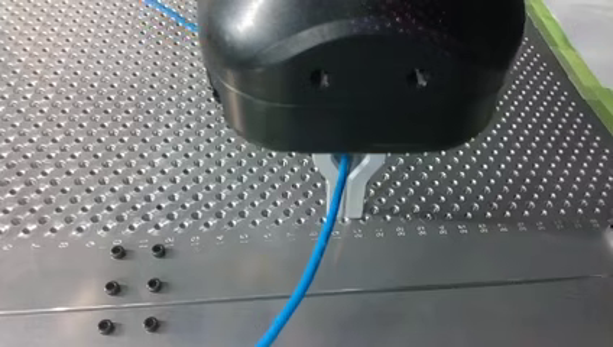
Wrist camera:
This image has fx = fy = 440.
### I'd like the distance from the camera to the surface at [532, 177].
46 centimetres.

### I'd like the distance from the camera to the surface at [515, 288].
37 centimetres.

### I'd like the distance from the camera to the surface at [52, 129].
42 centimetres.

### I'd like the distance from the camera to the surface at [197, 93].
48 centimetres.

